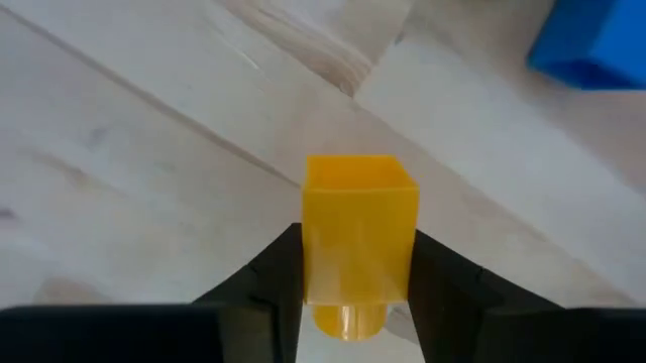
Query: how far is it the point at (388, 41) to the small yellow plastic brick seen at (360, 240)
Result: 86 millimeters
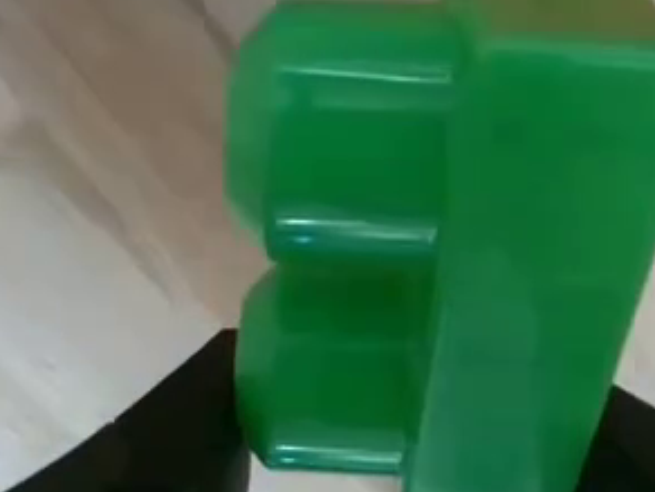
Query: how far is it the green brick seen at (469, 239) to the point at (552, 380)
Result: 18 millimeters
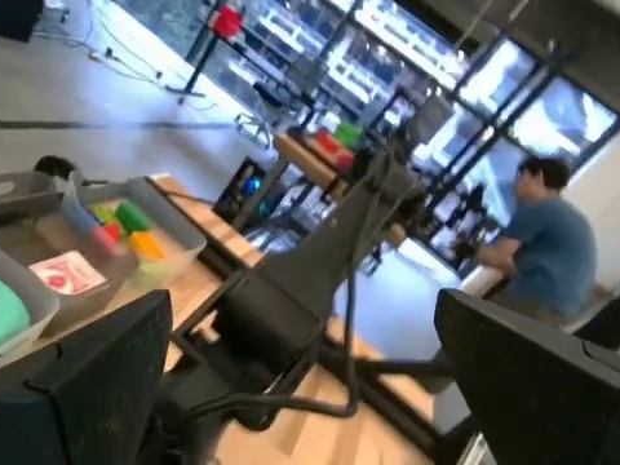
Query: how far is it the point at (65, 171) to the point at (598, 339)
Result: 838 millimeters
